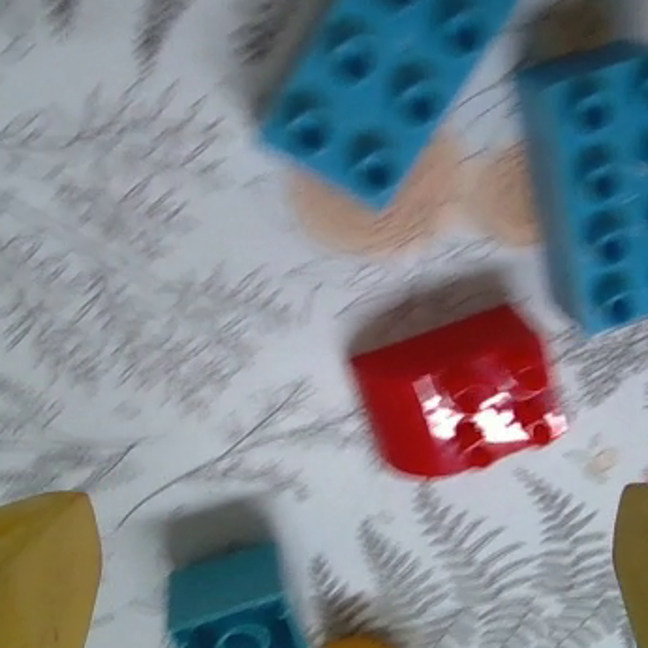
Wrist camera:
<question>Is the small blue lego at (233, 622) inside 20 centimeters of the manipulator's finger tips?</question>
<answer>yes</answer>
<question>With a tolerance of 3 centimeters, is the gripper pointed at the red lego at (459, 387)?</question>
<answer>no</answer>
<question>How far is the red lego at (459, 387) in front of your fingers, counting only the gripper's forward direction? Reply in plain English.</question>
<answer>In the pointing direction, the distance still to close between the jaws and the red lego at (459, 387) is 7.5 centimeters.</answer>
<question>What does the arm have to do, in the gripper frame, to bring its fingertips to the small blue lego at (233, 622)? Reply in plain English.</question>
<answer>Using the gripper's own axes, the move from the fingertips to the small blue lego at (233, 622) is 3.0 centimeters left, 9.6 centimeters down and 5.8 centimeters forward.</answer>
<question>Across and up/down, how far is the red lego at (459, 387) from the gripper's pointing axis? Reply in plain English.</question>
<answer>The sideways and vertical offset from the gripper's axis to the red lego at (459, 387) is 2.6 centimeters right and 3.4 centimeters down.</answer>
